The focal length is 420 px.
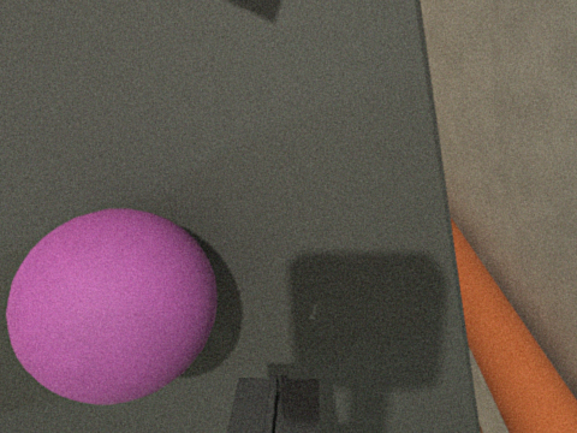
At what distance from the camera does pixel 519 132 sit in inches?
19.92

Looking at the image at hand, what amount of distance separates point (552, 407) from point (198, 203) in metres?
0.513

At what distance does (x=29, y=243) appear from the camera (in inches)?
6.18

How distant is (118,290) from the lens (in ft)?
0.340

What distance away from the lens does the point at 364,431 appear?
0.607 feet

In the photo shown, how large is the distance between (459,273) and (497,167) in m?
0.215

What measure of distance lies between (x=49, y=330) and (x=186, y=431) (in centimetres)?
11.6

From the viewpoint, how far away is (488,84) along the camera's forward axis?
574 millimetres

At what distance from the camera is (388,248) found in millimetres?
147

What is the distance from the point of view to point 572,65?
361 mm

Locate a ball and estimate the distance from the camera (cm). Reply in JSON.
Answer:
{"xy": [112, 306], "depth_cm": 10.3}

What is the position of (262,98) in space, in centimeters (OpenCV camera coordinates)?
(-0.8, -3.7, 12.9)

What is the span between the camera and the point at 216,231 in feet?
0.490

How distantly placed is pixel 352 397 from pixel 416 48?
139 millimetres

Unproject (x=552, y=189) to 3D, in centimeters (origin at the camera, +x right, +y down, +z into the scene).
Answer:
(29.5, -3.0, 45.4)
